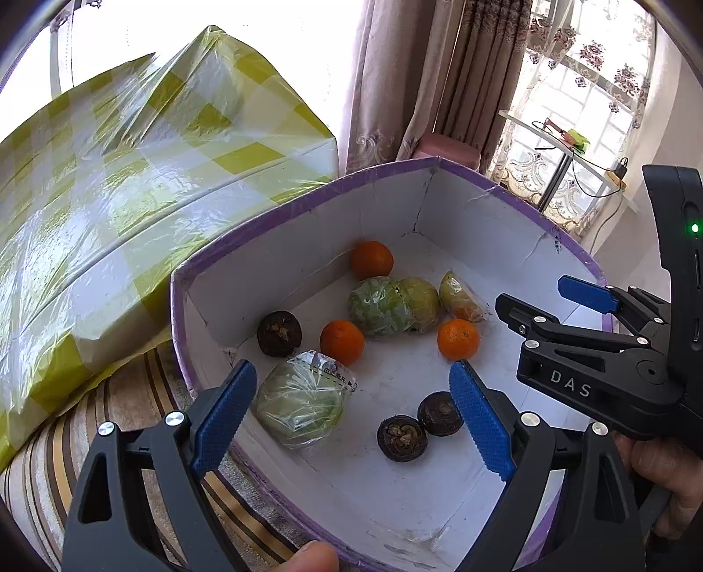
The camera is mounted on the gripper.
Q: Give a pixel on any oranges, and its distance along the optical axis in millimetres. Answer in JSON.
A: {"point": [342, 342], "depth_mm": 210}
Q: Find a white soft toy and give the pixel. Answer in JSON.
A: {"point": null}
